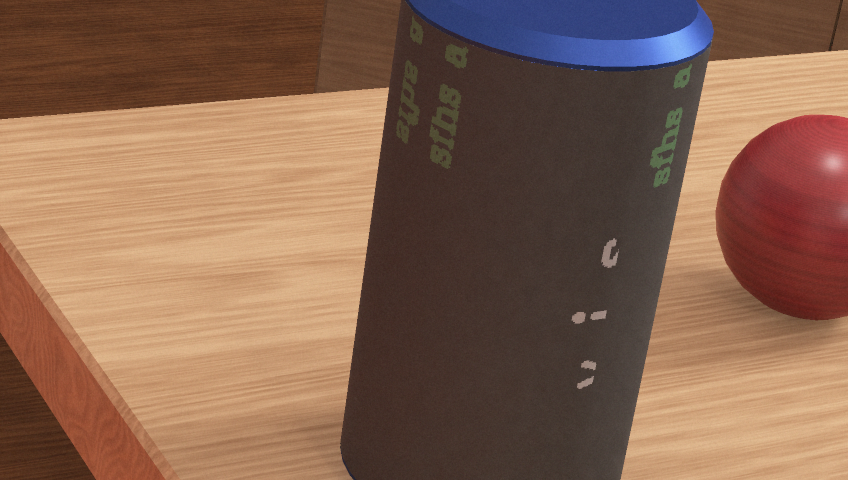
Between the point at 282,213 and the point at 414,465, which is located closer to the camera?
the point at 414,465

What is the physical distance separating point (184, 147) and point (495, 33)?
0.235 meters

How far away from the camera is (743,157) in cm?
57.8

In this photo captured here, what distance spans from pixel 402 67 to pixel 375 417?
81mm

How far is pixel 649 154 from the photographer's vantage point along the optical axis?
1.421 ft

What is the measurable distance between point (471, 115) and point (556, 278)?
3.9 centimetres

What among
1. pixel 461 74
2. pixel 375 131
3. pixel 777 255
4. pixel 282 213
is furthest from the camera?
pixel 375 131

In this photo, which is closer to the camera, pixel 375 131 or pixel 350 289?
pixel 350 289

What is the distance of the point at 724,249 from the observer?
0.582 meters

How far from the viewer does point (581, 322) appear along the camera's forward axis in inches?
17.53

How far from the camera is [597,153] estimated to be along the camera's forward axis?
1.399 feet

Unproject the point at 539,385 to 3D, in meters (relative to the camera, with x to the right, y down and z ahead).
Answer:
(0.025, 0.031, 0.450)

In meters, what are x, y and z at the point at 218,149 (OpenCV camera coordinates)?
(-0.062, -0.027, 0.640)

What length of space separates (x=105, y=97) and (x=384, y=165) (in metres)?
2.385

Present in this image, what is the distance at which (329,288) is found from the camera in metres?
0.571

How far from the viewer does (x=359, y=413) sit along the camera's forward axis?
0.475 m

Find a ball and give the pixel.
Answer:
[790, 217]

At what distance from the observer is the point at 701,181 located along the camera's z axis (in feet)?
2.189
